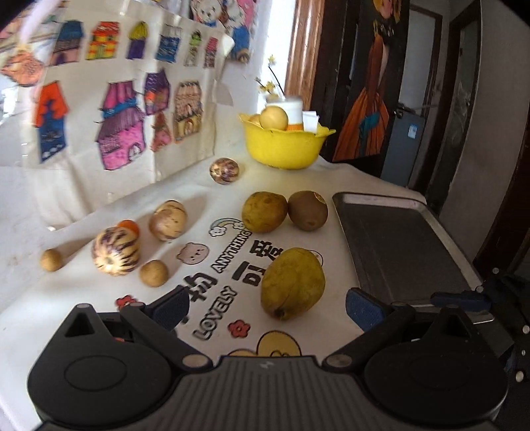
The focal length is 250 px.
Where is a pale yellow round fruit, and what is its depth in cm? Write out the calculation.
Location: (273, 117)
Edges: (259, 118), (288, 118)
Size in the image = 288 - 259 = 29 px
Real size ≈ 5.4 cm
Depth = focal length * real size / size in the image = 250 * 5.4 / 29 = 46.6 cm
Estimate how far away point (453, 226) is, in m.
1.21
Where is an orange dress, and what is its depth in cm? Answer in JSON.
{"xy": [361, 138], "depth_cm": 104.0}
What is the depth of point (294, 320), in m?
0.21
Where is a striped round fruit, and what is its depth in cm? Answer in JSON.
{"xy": [115, 249], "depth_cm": 19.5}
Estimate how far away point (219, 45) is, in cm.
35.2
